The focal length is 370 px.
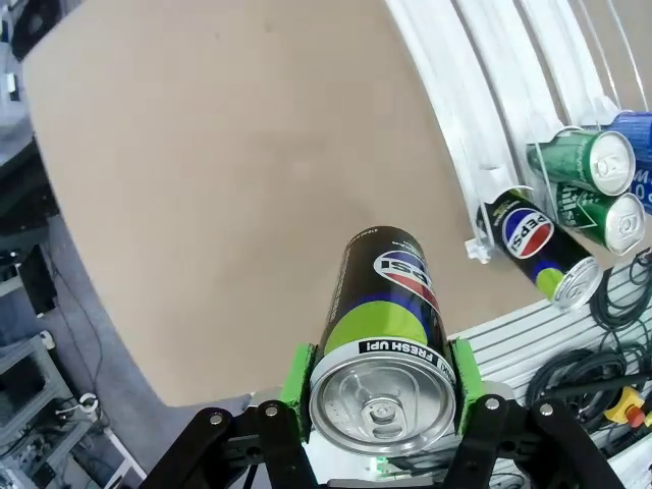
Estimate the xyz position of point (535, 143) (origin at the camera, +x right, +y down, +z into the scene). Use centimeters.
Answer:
(21.1, -12.5, 33.0)

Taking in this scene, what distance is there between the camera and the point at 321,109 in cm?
36.5

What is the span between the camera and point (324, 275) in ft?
1.402

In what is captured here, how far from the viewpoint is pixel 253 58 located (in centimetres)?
35.0

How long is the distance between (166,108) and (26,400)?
2.018 metres

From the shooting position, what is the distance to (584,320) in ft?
1.876

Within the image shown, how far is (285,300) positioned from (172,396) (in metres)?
0.263

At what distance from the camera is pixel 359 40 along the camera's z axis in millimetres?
337

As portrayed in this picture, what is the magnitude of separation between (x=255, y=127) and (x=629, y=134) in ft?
1.271

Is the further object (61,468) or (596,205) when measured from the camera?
(61,468)

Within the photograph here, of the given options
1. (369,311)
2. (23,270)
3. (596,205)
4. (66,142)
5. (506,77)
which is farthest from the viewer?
(23,270)

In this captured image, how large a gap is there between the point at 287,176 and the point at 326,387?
31.0 centimetres

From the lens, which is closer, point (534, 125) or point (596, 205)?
point (596, 205)

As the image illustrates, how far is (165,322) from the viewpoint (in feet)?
1.529

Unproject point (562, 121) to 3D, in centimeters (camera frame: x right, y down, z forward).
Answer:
(26.0, -15.9, 33.9)

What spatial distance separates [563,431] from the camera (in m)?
0.081

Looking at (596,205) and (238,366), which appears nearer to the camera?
(596,205)

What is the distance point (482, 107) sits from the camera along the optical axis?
34.3 cm

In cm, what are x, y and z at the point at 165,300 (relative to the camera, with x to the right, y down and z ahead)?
(-22.3, 4.9, 45.4)

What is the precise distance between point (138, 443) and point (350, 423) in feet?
7.368

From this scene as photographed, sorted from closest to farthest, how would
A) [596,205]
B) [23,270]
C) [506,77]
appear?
[596,205] < [506,77] < [23,270]

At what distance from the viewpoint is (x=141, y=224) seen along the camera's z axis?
1.383 feet

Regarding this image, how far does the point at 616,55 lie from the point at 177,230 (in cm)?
59.6
